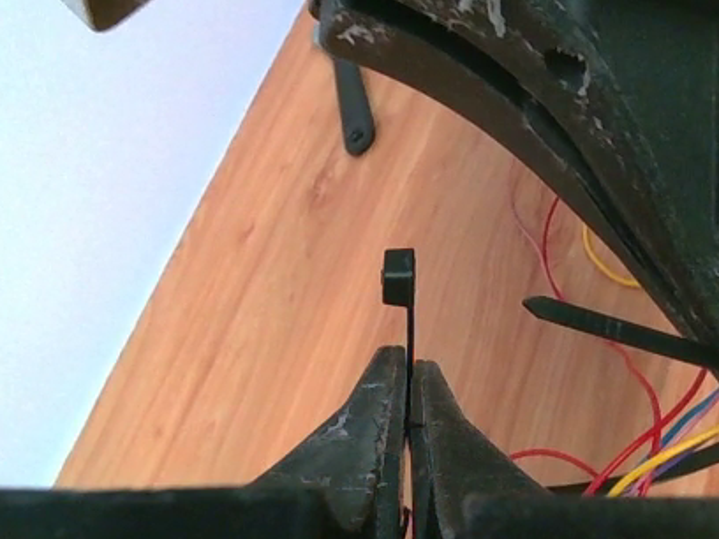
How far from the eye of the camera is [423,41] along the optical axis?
13.1 cm

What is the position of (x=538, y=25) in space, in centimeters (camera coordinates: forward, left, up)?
(11.1, -2.9, 4.0)

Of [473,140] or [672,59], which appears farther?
[473,140]

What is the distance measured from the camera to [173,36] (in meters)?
0.588

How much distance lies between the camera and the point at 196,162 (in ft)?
1.970

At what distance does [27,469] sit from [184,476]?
0.172 meters

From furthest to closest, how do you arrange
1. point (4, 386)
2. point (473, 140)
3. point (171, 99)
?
point (171, 99) > point (4, 386) > point (473, 140)

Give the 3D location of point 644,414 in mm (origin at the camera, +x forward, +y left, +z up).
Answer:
(249, -106, -54)

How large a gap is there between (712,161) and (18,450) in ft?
1.687

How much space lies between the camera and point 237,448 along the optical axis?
39.0 centimetres

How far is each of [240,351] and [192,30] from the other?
12.25 inches

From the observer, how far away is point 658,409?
24.4 centimetres

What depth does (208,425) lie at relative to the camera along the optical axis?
0.418m

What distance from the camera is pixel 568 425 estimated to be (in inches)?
10.50

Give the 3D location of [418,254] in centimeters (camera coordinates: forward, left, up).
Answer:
(37.5, -3.3, 0.8)

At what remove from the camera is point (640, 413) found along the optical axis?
0.250 metres

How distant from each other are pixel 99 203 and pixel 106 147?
44 mm

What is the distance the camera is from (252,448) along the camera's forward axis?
0.382m

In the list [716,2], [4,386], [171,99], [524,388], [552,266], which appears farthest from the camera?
[171,99]

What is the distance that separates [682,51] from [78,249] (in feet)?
1.612

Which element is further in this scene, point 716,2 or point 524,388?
point 524,388

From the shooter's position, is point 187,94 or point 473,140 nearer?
point 473,140

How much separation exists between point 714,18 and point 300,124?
1.410ft
